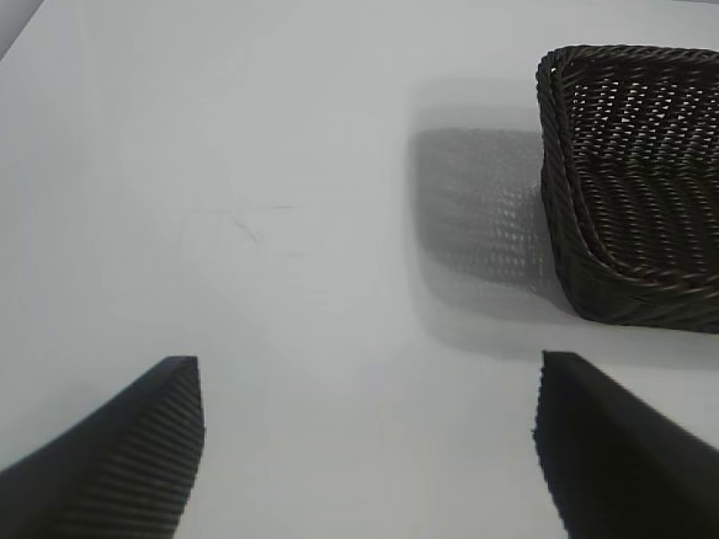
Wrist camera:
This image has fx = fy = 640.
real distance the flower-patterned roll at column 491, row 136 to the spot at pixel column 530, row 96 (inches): flower-patterned roll not found
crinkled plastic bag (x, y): crinkled plastic bag not visible
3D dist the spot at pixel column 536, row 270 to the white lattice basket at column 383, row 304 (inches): no white lattice basket in view
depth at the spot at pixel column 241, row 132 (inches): 20
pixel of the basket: column 565, row 215
